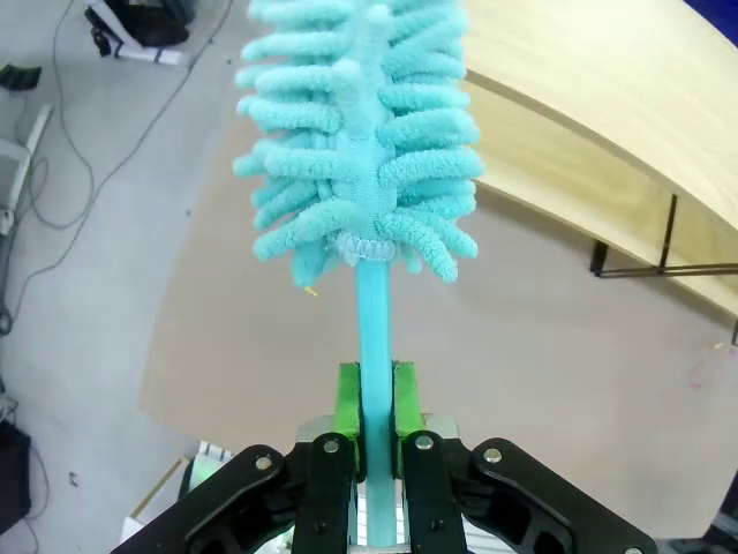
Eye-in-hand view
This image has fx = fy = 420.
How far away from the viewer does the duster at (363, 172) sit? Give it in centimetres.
10.3
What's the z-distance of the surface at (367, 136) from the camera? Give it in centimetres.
10.3
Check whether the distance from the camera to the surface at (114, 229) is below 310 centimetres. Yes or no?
yes
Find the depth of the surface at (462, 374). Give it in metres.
0.573
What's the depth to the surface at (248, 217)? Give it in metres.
0.553
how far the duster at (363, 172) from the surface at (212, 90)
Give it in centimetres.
159.7
